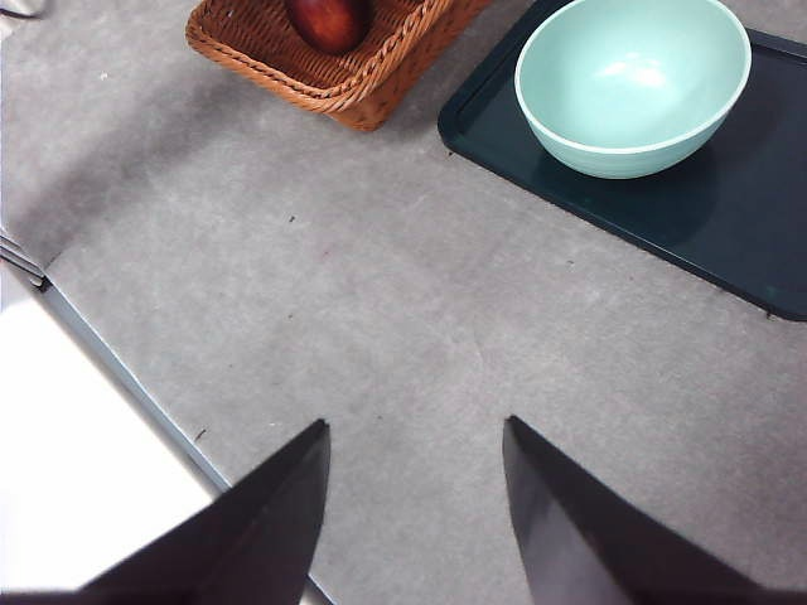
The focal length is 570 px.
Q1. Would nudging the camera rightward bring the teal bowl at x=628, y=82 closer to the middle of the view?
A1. yes

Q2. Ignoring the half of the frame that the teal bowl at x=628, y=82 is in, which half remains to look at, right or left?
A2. left

